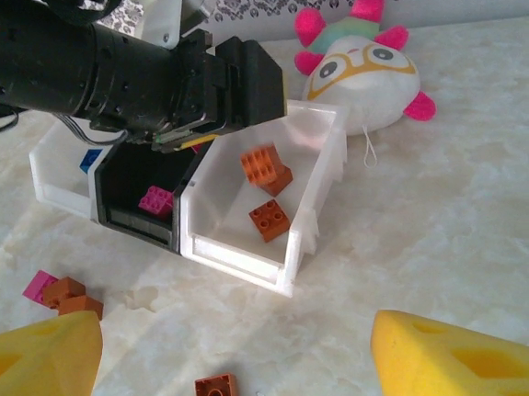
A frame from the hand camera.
Of the orange lego seen at (x=217, y=393) and the black container seen at (x=138, y=216), which is closer to the fingertips on the gripper? the orange lego
Considering only the image's vertical axis, to reach the orange lego seen at (x=217, y=393), which way does the magenta lego seen at (x=158, y=199) need to move? down
Please say which way the magenta lego seen at (x=158, y=199) must be moved horizontally for it to be centred in this photo. right
